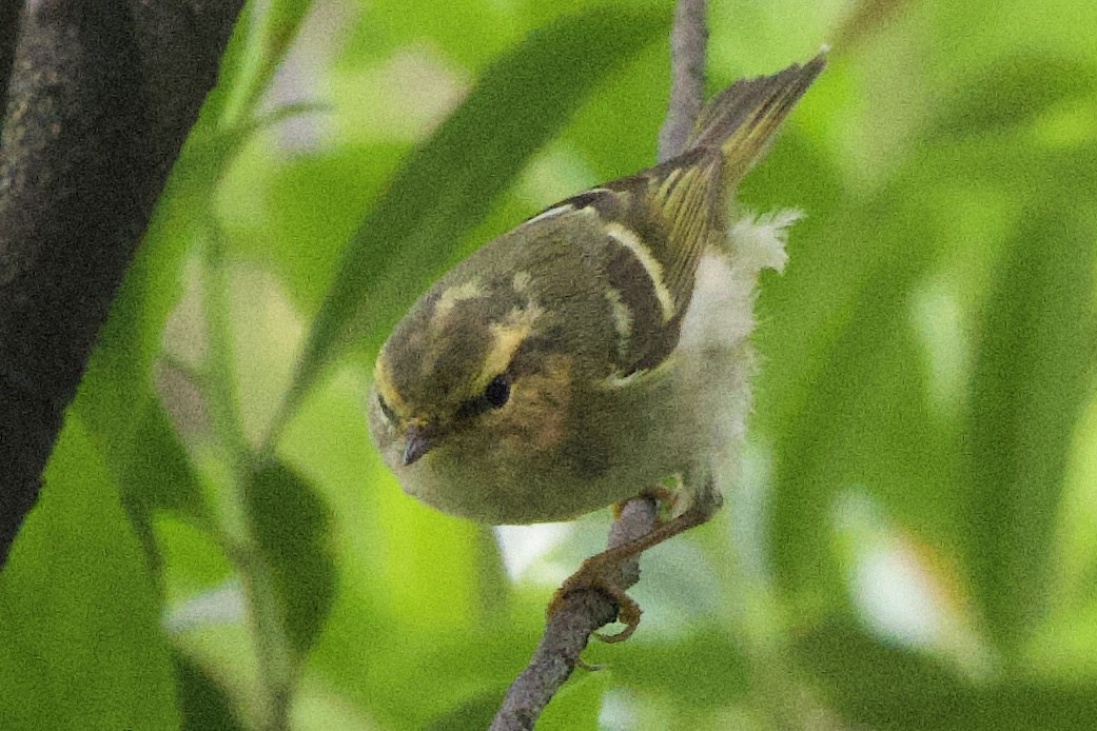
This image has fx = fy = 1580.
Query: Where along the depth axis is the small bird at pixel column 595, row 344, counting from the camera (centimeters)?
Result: 21.4 centimeters.
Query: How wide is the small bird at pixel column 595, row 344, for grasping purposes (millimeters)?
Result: 45 millimeters.
